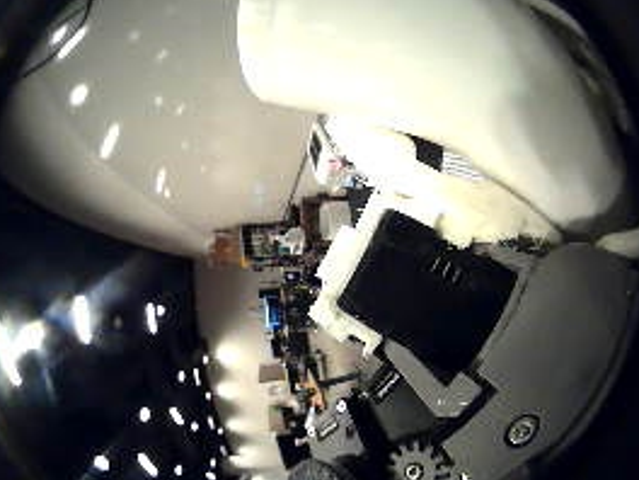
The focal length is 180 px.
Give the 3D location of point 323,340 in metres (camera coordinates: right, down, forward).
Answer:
(0.096, 2.435, 4.127)

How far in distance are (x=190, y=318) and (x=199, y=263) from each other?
2.127 m

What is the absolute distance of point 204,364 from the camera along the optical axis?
16.191 feet

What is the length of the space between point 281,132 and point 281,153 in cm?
18.8

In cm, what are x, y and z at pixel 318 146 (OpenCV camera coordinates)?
(-0.3, -34.9, 63.7)

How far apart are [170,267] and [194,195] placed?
5.049 meters

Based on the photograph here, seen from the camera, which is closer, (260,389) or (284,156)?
(284,156)

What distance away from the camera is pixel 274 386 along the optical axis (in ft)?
16.379

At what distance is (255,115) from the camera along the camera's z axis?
70.4cm

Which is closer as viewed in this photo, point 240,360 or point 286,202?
point 286,202

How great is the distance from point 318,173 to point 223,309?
21.969 feet

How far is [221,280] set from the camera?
6.088 meters

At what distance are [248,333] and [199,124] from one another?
6.443 meters

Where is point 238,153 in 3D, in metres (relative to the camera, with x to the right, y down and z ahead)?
(-0.487, -0.513, 0.970)

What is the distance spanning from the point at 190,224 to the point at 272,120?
2.067 metres

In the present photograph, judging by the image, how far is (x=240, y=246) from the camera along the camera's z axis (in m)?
2.262

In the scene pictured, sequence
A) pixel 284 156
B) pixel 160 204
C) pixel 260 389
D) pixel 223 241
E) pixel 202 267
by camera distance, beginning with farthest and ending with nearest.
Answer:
pixel 202 267 > pixel 260 389 > pixel 223 241 > pixel 160 204 > pixel 284 156

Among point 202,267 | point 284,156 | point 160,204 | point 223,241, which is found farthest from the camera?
point 202,267

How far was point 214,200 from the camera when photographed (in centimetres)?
153.1

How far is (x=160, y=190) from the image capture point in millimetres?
1182

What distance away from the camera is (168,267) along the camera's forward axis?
4.555 metres

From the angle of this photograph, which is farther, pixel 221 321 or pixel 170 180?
pixel 221 321

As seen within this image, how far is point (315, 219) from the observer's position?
153.4 centimetres
